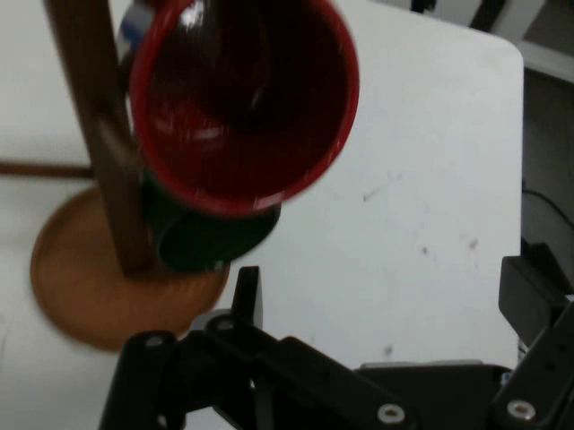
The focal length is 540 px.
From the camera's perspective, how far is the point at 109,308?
39.6 centimetres

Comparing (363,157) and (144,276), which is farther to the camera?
(363,157)

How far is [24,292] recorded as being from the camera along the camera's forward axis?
1.325 ft

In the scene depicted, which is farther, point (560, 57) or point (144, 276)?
point (560, 57)

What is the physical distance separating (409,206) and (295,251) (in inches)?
4.73

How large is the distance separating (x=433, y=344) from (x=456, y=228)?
0.116 meters

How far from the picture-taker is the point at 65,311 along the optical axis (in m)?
0.393

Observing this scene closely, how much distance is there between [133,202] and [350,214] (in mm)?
217

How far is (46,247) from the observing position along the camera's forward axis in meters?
0.414

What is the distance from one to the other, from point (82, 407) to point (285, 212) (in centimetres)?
21.7

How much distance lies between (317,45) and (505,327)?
1.004 feet

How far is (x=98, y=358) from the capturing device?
0.387 meters

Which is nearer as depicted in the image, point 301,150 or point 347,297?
point 301,150

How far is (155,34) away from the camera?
210 millimetres

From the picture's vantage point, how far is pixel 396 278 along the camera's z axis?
45.6 centimetres

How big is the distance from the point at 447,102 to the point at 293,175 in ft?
1.216

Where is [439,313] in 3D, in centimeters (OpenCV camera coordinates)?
(12.3, 8.1, 44.4)

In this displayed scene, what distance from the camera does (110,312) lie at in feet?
1.295

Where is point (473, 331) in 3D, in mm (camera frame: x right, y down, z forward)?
(149, 94, 440)

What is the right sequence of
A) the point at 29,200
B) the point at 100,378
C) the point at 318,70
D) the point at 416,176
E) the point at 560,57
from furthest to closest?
1. the point at 560,57
2. the point at 416,176
3. the point at 29,200
4. the point at 100,378
5. the point at 318,70

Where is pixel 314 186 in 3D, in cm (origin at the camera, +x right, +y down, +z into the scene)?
(2.4, -2.5, 49.5)

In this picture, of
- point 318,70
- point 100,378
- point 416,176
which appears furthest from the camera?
point 416,176

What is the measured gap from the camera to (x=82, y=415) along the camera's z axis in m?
0.367
